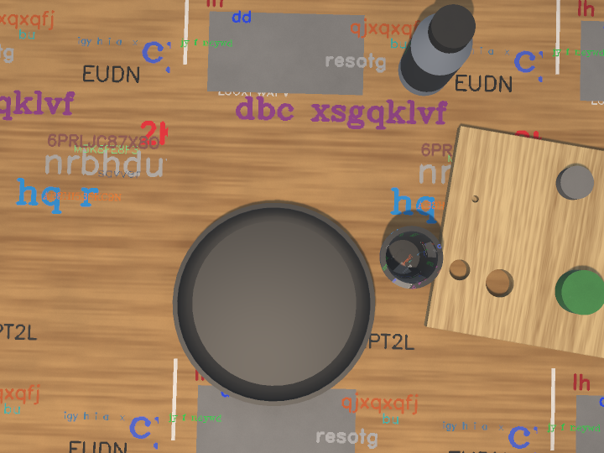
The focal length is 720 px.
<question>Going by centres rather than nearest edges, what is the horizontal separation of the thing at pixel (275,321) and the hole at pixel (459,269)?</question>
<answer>Approx. 15.4 centimeters.</answer>
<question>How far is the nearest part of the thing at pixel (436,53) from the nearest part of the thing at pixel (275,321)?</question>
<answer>Approx. 12.7 centimeters.</answer>
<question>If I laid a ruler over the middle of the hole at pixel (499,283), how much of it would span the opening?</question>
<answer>Approx. 2.3 centimeters.</answer>
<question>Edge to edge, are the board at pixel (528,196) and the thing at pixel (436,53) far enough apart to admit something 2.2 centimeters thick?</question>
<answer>Yes.</answer>
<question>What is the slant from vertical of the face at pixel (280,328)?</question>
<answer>Approx. 90 deg.</answer>
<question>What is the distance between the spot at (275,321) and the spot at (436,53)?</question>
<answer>Approx. 24.8 centimeters.</answer>
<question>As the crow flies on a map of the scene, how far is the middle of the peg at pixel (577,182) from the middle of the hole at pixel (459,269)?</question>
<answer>Approx. 11.6 centimeters.</answer>
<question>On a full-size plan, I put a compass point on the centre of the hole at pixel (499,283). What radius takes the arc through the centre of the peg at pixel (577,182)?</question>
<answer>Approx. 10.1 centimeters.</answer>
